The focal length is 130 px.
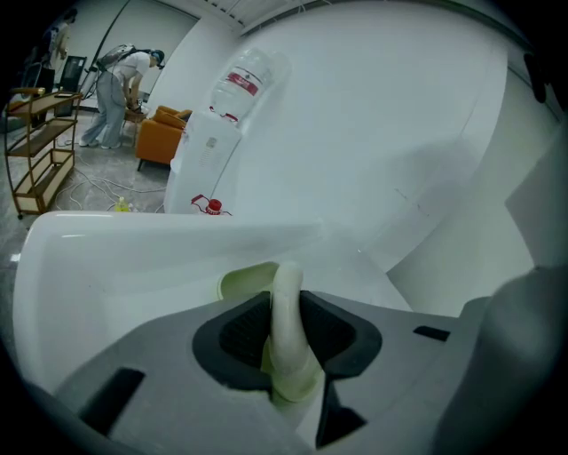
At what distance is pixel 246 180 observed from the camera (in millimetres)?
695

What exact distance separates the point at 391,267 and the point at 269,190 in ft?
1.770

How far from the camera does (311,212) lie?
0.464 metres

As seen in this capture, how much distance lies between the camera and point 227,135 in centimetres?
68.4

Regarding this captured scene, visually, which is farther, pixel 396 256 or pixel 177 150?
pixel 177 150

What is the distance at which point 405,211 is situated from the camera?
290mm

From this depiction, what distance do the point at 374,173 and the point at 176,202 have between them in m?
1.110

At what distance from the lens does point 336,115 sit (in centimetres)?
40.1

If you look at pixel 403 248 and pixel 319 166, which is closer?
pixel 403 248

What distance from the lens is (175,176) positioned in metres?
0.684

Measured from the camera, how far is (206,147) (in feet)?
2.164

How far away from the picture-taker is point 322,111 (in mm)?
435

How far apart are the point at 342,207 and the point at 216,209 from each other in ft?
1.923

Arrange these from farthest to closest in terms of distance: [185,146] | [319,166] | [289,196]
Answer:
[185,146] > [289,196] > [319,166]

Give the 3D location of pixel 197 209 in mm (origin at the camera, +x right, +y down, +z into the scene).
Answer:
(-432, -86, 597)

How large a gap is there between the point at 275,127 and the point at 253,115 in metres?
0.284

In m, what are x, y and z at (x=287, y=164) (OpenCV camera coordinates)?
(0.013, -0.260, 0.534)

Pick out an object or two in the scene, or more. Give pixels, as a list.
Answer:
- pale soap [287, 324]
